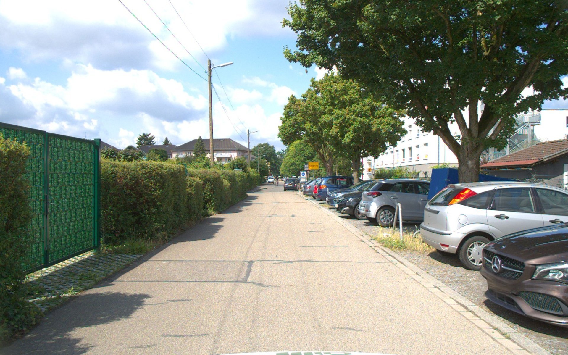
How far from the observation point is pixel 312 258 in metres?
9.05

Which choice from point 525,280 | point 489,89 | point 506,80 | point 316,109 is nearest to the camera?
point 525,280

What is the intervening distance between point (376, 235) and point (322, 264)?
394 centimetres

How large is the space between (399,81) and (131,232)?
23.3 ft

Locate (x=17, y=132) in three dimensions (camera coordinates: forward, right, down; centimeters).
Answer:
(655, -371, -56)

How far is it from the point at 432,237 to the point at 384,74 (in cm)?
468

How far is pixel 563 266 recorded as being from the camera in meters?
5.33

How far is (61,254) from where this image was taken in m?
7.88

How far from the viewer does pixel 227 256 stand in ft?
29.9

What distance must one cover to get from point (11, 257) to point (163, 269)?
11.1 ft

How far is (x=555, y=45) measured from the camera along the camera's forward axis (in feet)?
28.5

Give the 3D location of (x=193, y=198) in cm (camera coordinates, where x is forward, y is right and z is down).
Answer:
(1501, -300, 73)

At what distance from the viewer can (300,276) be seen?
7465 millimetres

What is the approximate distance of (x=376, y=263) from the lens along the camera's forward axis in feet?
28.6

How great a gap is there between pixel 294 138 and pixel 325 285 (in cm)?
3575

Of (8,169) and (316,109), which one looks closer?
(8,169)

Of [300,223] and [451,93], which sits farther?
[300,223]

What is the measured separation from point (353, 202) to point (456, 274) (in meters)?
10.0

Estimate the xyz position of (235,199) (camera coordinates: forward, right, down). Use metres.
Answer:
(27.34, -3.05, 1.36)

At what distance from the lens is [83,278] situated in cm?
701

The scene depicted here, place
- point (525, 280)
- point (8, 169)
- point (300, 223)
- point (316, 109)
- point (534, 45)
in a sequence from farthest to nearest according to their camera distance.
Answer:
point (316, 109)
point (300, 223)
point (534, 45)
point (525, 280)
point (8, 169)

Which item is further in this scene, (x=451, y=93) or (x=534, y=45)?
(x=451, y=93)

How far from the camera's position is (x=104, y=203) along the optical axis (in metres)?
9.78
